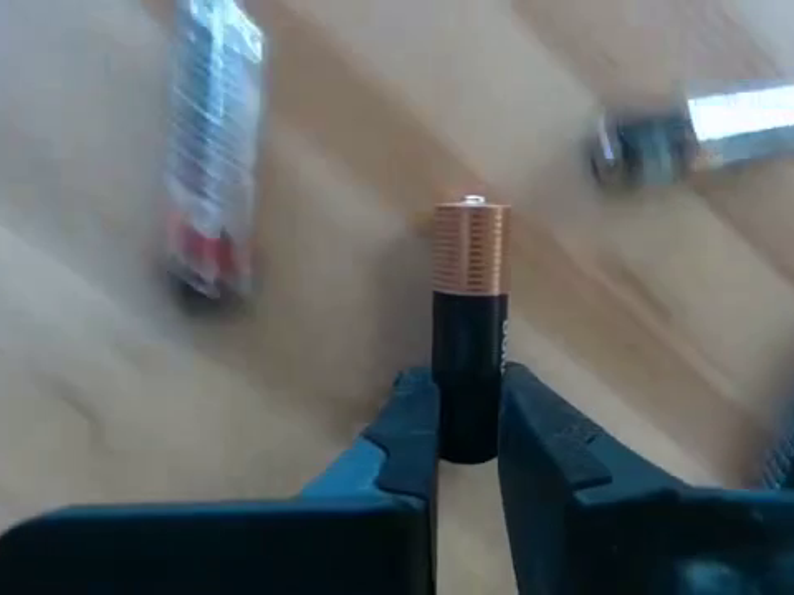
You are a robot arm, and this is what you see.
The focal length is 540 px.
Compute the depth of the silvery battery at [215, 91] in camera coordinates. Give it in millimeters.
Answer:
96
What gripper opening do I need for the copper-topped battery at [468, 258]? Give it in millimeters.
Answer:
13
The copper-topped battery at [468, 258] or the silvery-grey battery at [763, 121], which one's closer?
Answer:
copper-topped battery
